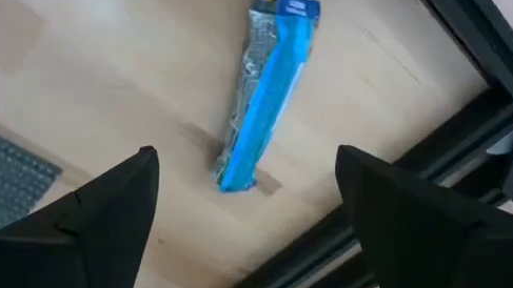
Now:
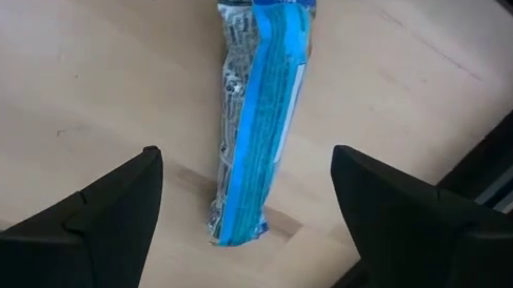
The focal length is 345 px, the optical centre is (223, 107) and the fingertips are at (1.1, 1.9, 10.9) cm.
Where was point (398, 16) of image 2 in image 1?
[375, 34]
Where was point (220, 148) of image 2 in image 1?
[231, 116]
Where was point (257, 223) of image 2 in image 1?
[250, 177]
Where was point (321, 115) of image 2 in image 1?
[310, 100]
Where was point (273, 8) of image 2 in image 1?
[289, 19]
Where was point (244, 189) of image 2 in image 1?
[246, 149]
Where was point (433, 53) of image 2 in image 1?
[398, 66]
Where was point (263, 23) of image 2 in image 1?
[282, 29]
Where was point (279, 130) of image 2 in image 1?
[279, 107]
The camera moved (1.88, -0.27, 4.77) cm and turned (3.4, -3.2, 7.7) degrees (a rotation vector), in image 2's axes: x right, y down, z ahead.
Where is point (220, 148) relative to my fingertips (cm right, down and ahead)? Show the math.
Same point in image 1: (231, 116)
Lens distortion: small
Without the rotation = (231, 116) rotated by (-3.4, 3.2, -7.7) degrees = (253, 134)
Disparity in x = 253 − 220 = 33 px
Pixels from centre = 253 − 223 = 30 px
Depth = (focal length × move right − pixels from centre × move ahead) ÷ disparity = (345 × 1.88 − 30 × 4.77) ÷ 33 = (648.6 − 143.1) ÷ 33 = 505.5 ÷ 33 = 15.3 cm
Right of the camera = (x − centre x) × depth ÷ focal length = (220 − 223) × 15.3 ÷ 345 = -0.1 cm
Down from the camera = (y − centre y) × depth ÷ focal length = (148 − 107) × 15.3 ÷ 345 = 1.8 cm
Offset = (right, down, depth) − fingertips = (-0.1, 1.8, 15.3) − (1.1, 1.9, 10.9) = (-1.2, -0.1, 4.4) cm
Would closing now pinch that exact spot? no
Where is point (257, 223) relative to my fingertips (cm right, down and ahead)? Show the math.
Same point in image 1: (250, 177)
Lens distortion: small
Without the rotation = (250, 177) rotated by (-3.4, 3.2, -7.7) degrees = (281, 193)
Disparity in y = 193 − 223 = -30 px
Pixels from centre = 193 − 107 = 86 px
Depth = (focal length × move down − pixels from centre × move ahead) ÷ disparity = (345 × (-0.27) − 86 × 4.77) ÷ (-30) = (-93.15 − 410.22) ÷ (-30) = -503.37 ÷ (-30) = 16.8 cm
Right of the camera = (x − centre x) × depth ÷ focal length = (257 − 223) × 16.8 ÷ 345 = 1.7 cm
Down from the camera = (y − centre y) × depth ÷ focal length = (223 − 107) × 16.8 ÷ 345 = 5.6 cm
Offset = (right, down, depth) − fingertips = (1.7, 5.6, 16.8) − (1.1, 1.9, 10.9) = (0.6, 3.7, 5.9) cm
Would closing now pinch that exact spot? no
